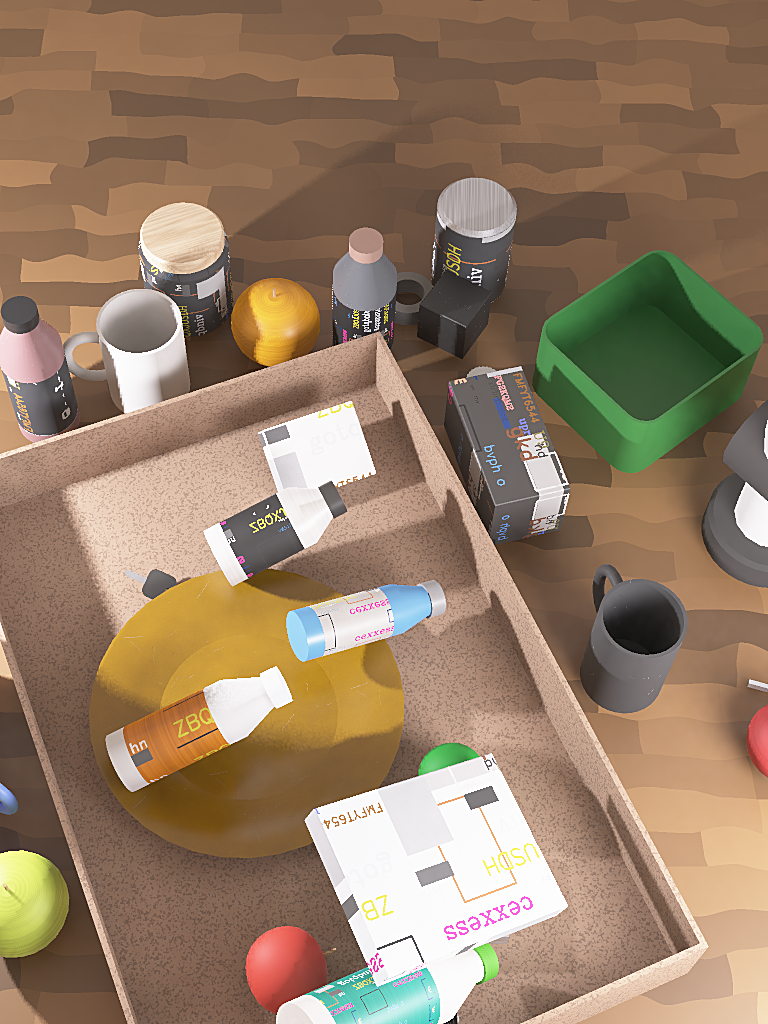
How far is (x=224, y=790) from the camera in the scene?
3.958ft

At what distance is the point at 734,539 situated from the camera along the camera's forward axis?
130.9 centimetres

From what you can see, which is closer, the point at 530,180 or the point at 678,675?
the point at 678,675

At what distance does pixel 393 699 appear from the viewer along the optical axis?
1.233 meters

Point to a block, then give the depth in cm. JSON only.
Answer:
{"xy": [454, 314], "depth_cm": 140.8}

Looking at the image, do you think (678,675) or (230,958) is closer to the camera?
(230,958)

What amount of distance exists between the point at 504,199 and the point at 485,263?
0.061 meters

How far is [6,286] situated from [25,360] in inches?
8.88

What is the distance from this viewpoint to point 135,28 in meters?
1.665

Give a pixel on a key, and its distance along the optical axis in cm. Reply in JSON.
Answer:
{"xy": [153, 582], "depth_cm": 129.0}

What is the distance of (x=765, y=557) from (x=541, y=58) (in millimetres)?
665

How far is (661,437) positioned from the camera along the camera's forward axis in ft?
4.440

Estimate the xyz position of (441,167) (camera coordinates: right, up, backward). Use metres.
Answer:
(0.060, 0.359, -1.571)

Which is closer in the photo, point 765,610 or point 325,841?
point 325,841

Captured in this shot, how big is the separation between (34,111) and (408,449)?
1.888 feet

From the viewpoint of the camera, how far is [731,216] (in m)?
1.549

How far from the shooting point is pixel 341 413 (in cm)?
133.7

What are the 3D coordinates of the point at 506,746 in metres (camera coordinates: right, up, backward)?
(0.100, -0.192, -1.237)

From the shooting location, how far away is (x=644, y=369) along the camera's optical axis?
1.441 metres
